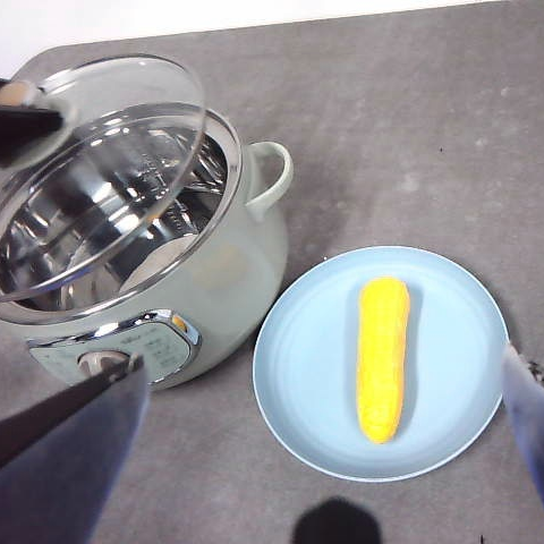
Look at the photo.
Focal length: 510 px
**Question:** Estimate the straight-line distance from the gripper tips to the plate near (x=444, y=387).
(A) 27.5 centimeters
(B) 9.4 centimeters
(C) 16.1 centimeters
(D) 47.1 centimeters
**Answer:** (A) 27.5 centimeters

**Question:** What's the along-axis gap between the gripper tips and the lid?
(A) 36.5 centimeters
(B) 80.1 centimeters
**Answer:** (A) 36.5 centimeters

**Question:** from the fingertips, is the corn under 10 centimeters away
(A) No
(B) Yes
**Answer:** (A) No

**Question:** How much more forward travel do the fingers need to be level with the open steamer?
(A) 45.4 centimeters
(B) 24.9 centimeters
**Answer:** (B) 24.9 centimeters

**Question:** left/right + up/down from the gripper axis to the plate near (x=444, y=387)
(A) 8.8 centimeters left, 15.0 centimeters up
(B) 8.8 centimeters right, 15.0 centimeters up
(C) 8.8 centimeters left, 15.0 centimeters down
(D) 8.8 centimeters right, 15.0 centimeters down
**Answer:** (D) 8.8 centimeters right, 15.0 centimeters down

